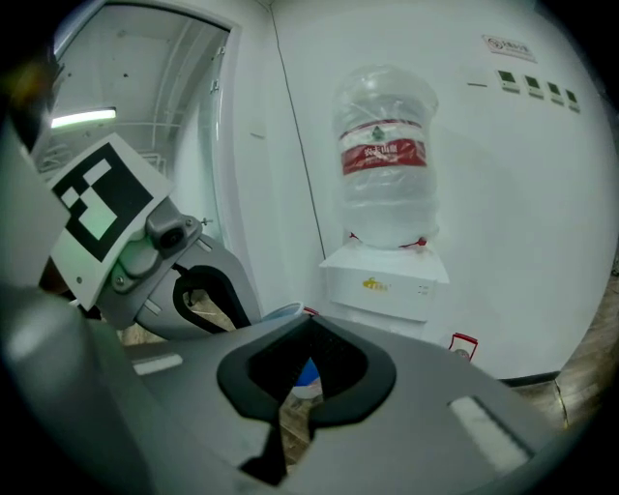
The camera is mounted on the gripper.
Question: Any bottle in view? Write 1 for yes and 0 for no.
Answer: 1

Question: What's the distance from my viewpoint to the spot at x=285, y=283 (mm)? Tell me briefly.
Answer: Estimated at 899 mm.

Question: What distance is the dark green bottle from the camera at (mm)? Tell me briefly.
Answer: There isn't a dark green bottle in this view.

